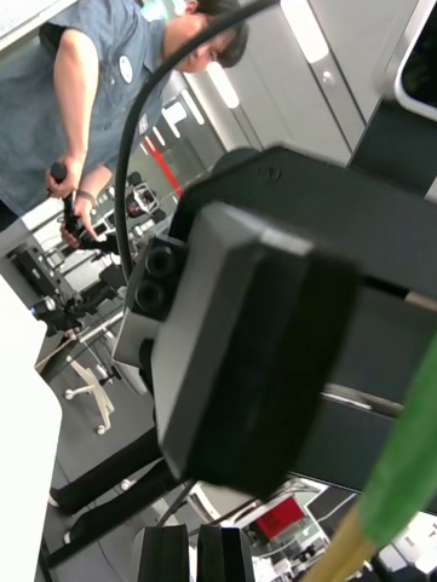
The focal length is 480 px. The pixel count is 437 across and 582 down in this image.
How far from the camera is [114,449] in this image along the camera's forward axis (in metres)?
3.452

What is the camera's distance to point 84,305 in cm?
123.5

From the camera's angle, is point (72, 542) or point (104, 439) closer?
point (72, 542)

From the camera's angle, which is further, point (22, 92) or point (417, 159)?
point (22, 92)

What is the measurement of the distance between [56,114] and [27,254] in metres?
3.172

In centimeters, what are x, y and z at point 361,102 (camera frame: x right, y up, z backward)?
(104.2, 138.4, -355.2)

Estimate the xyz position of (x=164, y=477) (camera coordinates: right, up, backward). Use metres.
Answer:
(-0.235, -0.804, -2.010)

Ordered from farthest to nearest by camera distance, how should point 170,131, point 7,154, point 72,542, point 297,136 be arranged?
1. point 170,131
2. point 297,136
3. point 72,542
4. point 7,154

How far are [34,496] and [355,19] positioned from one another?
3396 millimetres

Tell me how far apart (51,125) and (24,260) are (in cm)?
318.1

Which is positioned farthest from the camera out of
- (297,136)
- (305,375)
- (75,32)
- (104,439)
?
(297,136)

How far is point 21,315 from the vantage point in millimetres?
733

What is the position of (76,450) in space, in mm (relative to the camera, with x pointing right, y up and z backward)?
(-870, -984, -2846)

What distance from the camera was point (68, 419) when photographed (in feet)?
10.003

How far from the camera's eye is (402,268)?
100 mm

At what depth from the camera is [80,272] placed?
17.511ft

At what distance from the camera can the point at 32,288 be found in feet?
13.917

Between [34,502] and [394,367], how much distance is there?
66.2 cm

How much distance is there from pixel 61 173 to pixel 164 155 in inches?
182.68

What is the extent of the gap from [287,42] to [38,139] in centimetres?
331.9

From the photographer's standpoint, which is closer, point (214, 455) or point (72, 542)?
point (214, 455)

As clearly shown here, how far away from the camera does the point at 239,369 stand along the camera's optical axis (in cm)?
5.8

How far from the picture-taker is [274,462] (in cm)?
6.2
